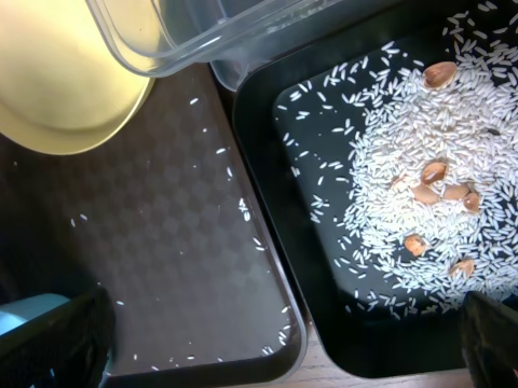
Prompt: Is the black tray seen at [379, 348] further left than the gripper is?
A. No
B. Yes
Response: A.

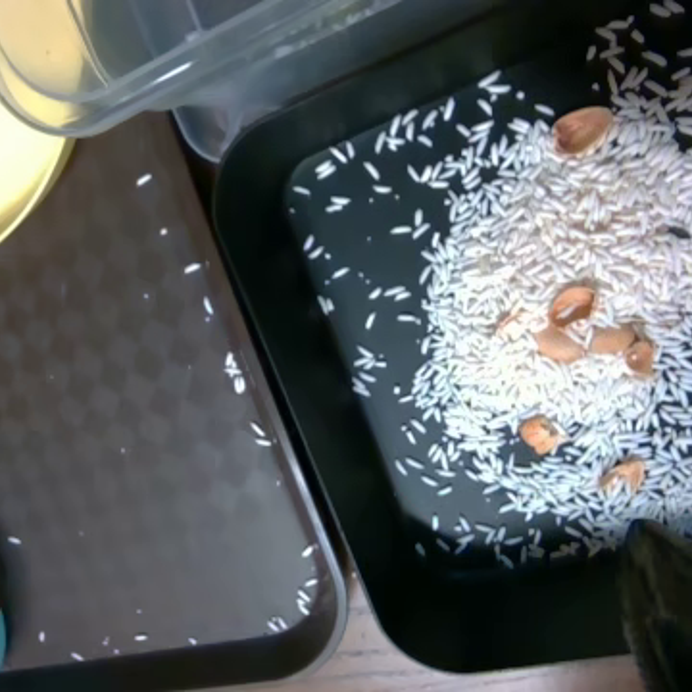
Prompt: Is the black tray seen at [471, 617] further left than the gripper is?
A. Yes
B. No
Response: B.

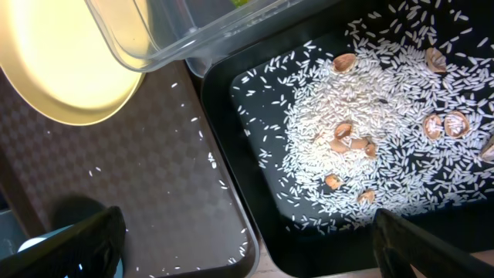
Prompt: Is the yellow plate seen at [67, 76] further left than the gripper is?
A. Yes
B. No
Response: A.

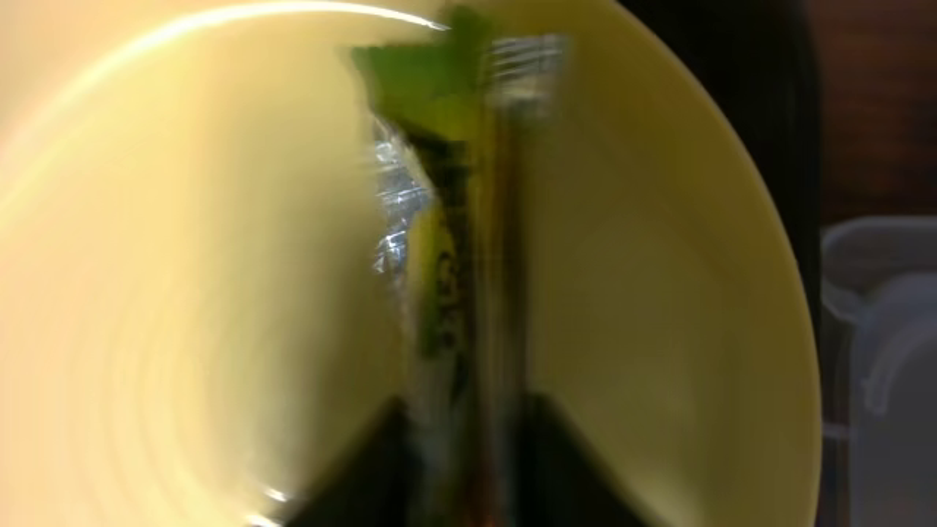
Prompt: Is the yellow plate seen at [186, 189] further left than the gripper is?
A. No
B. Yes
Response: B.

